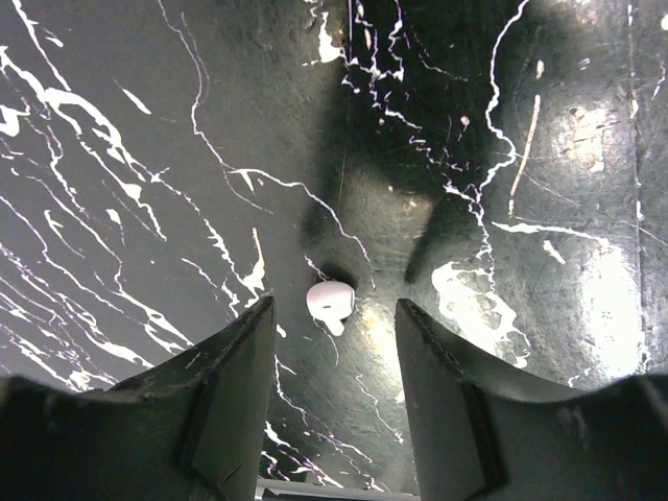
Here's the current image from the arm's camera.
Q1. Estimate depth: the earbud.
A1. ~153mm

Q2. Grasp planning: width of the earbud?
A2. ~18mm

